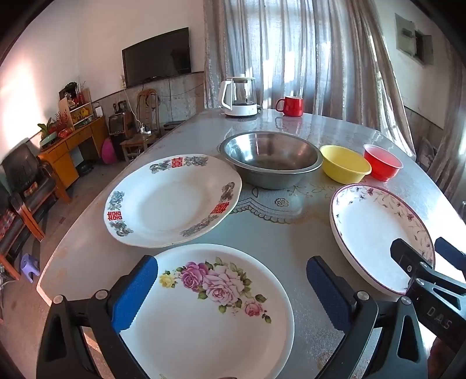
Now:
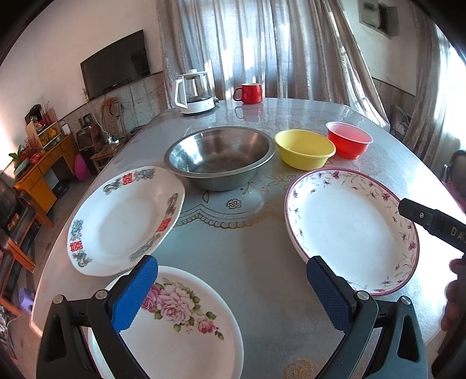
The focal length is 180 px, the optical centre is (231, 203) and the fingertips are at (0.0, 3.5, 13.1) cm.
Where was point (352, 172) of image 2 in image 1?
[384, 191]
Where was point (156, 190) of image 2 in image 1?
[208, 178]
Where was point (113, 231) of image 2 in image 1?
[158, 208]
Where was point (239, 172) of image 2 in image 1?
[293, 173]
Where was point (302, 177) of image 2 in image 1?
[343, 188]
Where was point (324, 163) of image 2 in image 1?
[360, 180]
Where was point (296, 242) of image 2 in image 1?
[343, 244]
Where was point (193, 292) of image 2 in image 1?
[246, 274]
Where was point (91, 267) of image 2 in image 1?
[131, 238]
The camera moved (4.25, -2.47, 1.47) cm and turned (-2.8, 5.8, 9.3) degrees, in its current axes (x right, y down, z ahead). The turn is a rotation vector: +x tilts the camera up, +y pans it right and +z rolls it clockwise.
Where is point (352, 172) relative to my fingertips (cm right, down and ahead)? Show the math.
Match in image 1: (384, 191)
Lens distortion: too large to triangulate
Depth ≈ 24.5 cm
Right of the camera ≈ 19.9 cm
Down from the camera ≈ -5.1 cm
From the fingertips = (right, down, depth) - fingertips = (19.9, -5.1, 24.5) - (0.0, 3.5, 13.1) = (19.9, -8.6, 11.4) cm
Would the fingertips close on that exact spot? no
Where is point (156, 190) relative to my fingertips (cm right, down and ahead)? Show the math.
Match in image 1: (208, 178)
Lens distortion: too large to triangulate
Depth ≈ 25.4 cm
Right of the camera ≈ -11.3 cm
Down from the camera ≈ -1.9 cm
From the fingertips = (right, down, depth) - fingertips = (-11.3, -1.9, 25.4) - (0.0, 3.5, 13.1) = (-11.3, -5.4, 12.3) cm
Would the fingertips close on that exact spot? no
